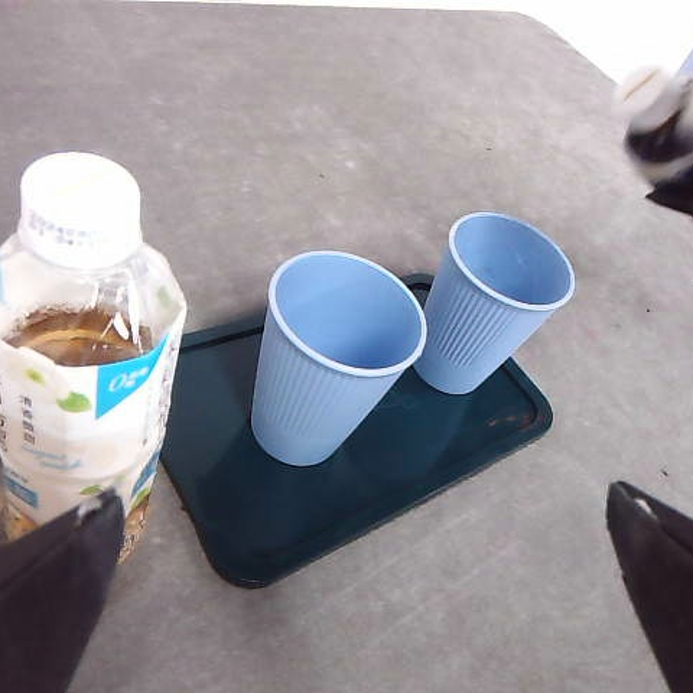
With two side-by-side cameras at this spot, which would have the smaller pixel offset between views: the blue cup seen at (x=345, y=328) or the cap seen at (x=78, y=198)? the blue cup
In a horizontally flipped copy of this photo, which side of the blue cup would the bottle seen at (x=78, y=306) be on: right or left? right
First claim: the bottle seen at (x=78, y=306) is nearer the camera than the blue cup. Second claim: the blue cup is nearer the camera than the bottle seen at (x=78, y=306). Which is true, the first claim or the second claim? the first claim
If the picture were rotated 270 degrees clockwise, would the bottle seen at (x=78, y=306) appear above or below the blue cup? below
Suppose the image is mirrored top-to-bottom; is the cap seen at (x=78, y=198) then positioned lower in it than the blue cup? yes
